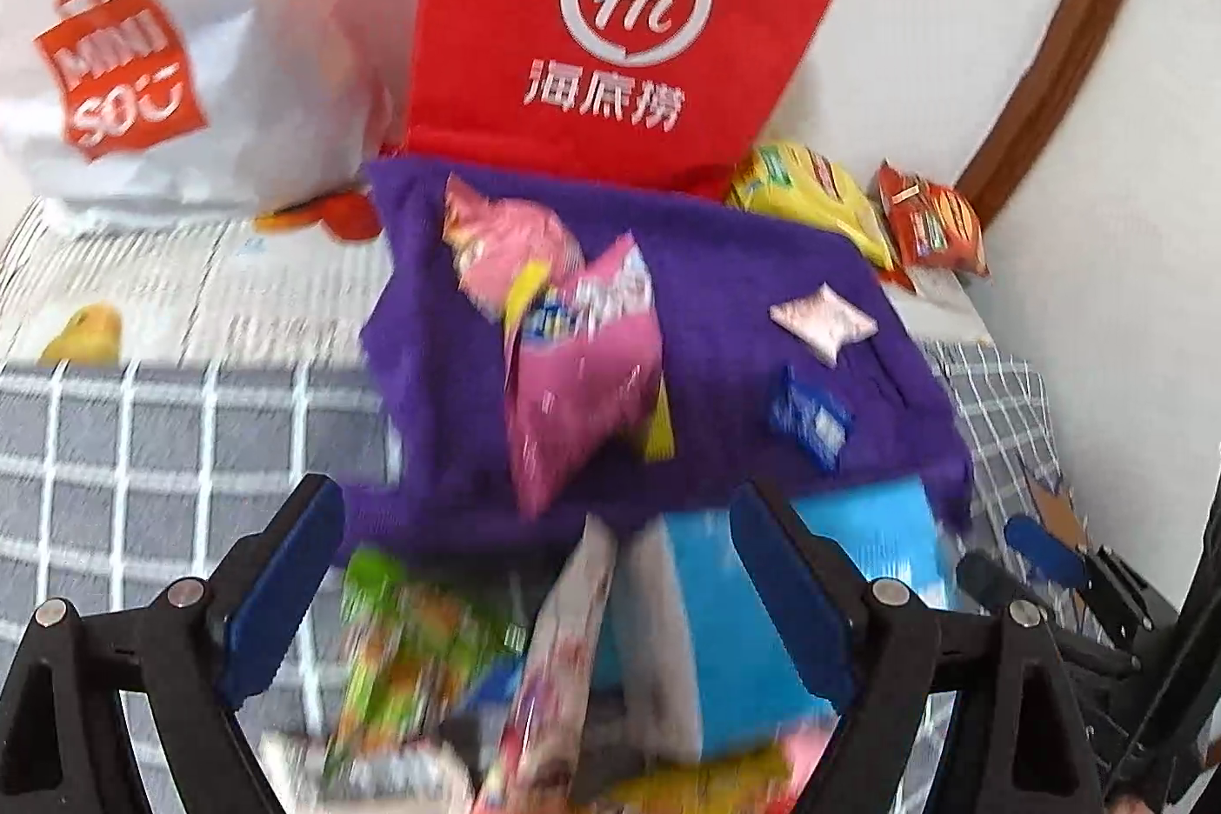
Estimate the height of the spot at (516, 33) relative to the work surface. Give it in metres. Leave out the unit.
0.118
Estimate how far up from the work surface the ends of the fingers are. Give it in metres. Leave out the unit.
0.090
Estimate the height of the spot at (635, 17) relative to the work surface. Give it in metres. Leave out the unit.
0.142
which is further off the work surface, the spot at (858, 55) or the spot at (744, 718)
spot at (858, 55)
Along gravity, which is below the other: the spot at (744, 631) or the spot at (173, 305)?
spot at (173, 305)
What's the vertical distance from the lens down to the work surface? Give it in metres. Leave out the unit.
0.210
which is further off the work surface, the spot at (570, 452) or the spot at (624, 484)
spot at (570, 452)
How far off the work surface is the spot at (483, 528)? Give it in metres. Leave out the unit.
0.034
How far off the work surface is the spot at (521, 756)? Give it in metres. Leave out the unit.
0.021
